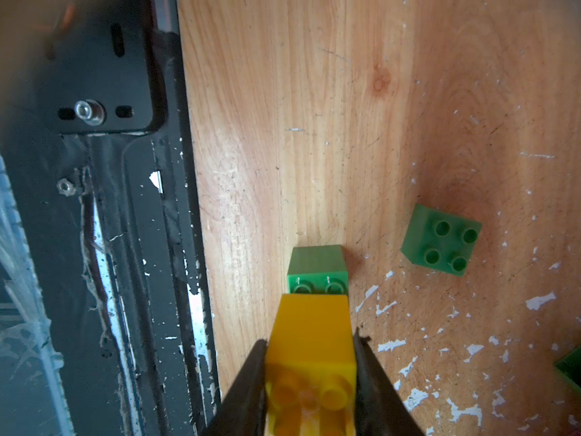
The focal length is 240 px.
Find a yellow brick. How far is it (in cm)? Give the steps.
Pixel: (309, 359)
Edge pixels: (265, 364), (356, 364)
Apparent size = 356 − 265 = 91 px
Real size ≈ 2.9 cm
Distance = focal length × real size / apparent size = 240 × 2.9 / 91 = 7.6 cm
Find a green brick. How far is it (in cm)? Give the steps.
Pixel: (442, 235)
Edge pixels: (431, 268), (448, 214)
Apparent size = √((448 − 431)² + (268 − 214)²) = 57 px
Real size ≈ 3.0 cm
Distance = focal length × real size / apparent size = 240 × 3.0 / 57 = 12.6 cm
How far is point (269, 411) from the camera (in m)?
0.079
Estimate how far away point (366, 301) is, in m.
0.167
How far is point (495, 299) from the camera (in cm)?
16.5
